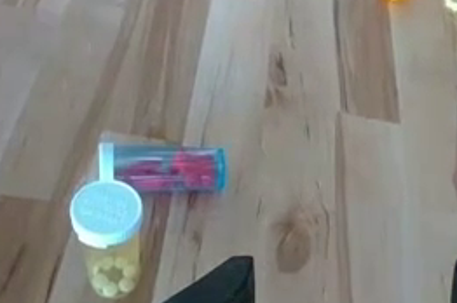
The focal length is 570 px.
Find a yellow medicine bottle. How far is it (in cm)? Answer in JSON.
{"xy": [105, 209], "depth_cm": 21.8}
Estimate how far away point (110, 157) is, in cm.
27.8
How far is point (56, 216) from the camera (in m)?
0.279
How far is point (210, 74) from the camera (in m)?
0.358
